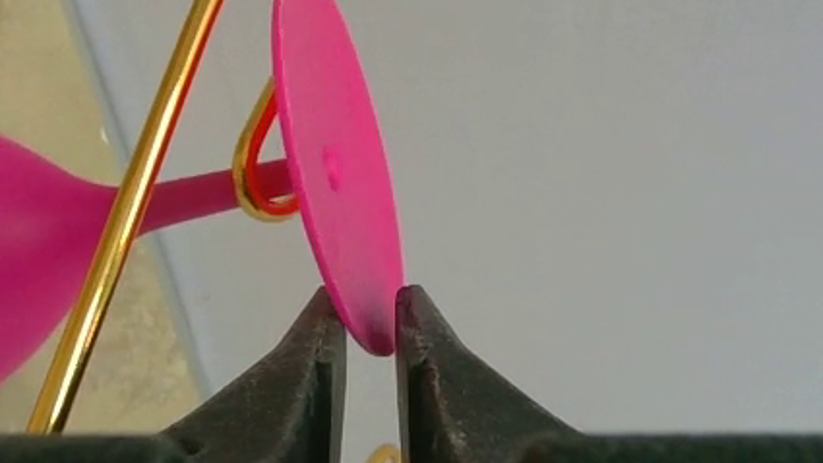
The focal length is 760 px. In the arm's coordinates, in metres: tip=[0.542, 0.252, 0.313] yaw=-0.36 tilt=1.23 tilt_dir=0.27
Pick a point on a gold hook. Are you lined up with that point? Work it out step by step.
Gold hook: pixel (62, 378)
Where the gripper would land if lowered vertically: left of the picture
Error right in the picture ~ -0.061 m (measured parallel to the ground, though from here the point appears right of the landing spot)
Error up in the picture ~ 0.009 m
Picture right, in the arm's axes = (cos(yaw), sin(yaw)) = (cos(-0.36), sin(-0.36)) = (0.936, -0.352)
Picture up, in the arm's axes = (-sin(yaw), cos(yaw)) = (0.352, 0.936)
Move = error right * picture right + error up * picture up = -0.061 * (0.936, -0.352) + 0.009 * (0.352, 0.936) = (-0.054, 0.030) m
New position = tip + move = (0.542, 0.252) + (-0.054, 0.030) = (0.488, 0.282) m
Length of the move = sqrt((-0.054)**2 + 0.030**2) = 0.062 m
Lined up (within 0.02 m)? 0.062 >= 0.02, so no
